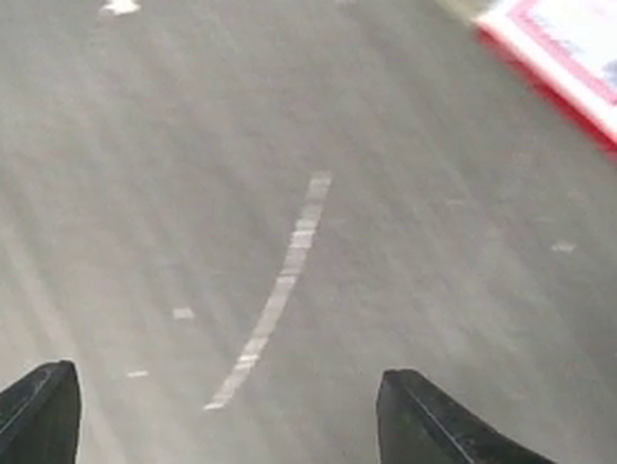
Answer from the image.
estimated depth of point <60, 98>: 29.3 centimetres
depth at point <381, 54>: 28.0 centimetres
proximity winner point <569, 268> vs point <394, 412>: point <394, 412>
straight-line distance point <569, 268> to point <213, 427>: 11.2 centimetres
depth to point <213, 427>: 25.3 centimetres
depth reading for point <507, 186>: 26.2 centimetres
distance from point <60, 98> to point <507, 186>: 14.9 centimetres
true distance point <381, 54> to point <394, 412>: 16.9 centimetres
